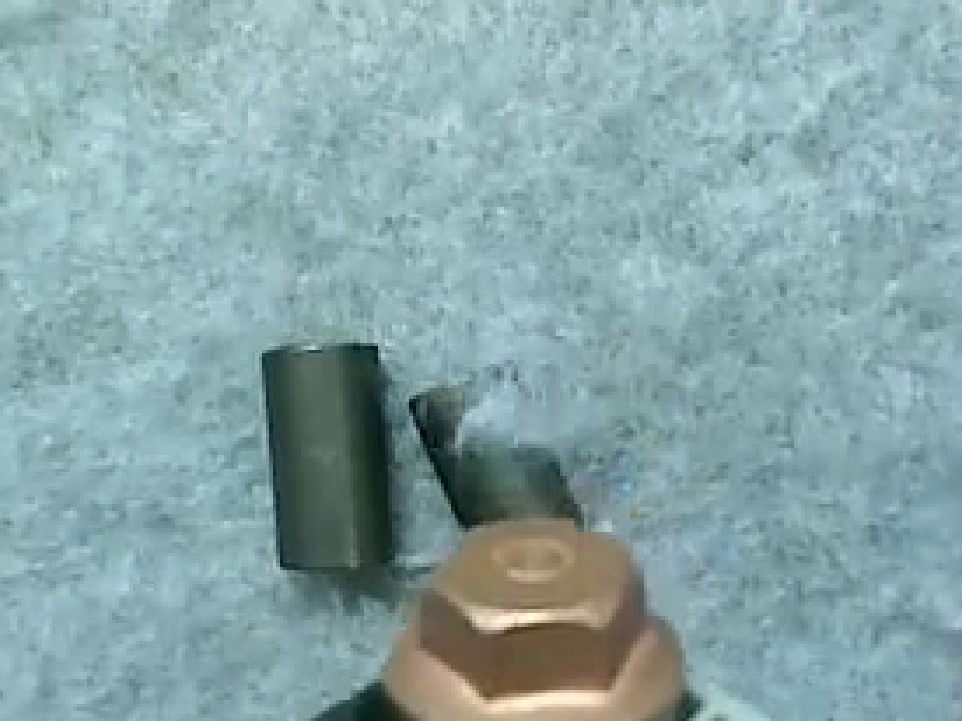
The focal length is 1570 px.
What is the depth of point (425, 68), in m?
0.251
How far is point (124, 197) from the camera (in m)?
0.253
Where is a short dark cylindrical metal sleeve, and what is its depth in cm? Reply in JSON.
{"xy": [320, 386], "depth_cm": 23.6}
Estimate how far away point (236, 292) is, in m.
0.253
